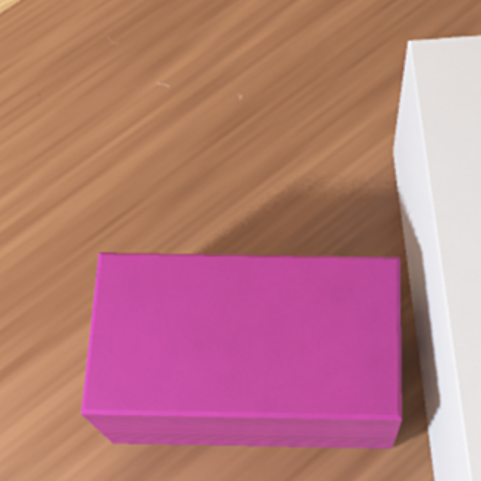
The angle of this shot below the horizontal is 67°.
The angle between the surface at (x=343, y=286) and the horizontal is 0°.
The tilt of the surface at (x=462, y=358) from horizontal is 1°.
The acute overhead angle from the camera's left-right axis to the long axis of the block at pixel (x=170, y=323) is 3°.
